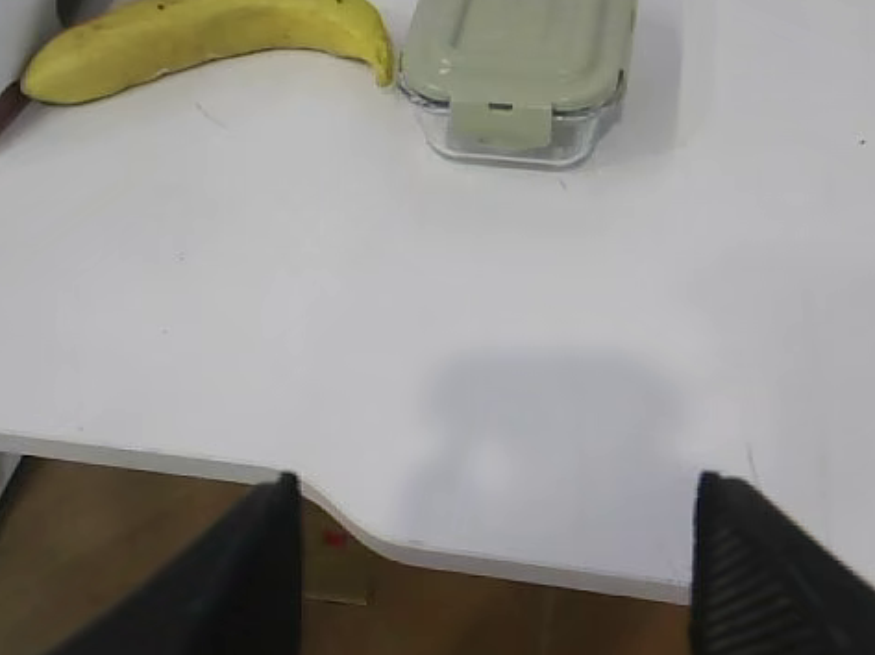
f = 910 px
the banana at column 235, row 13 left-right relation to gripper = left
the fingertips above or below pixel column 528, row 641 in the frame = above
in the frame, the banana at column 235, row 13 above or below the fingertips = above
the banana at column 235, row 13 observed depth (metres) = 0.49
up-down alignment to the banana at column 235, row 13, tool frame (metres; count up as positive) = 0.03
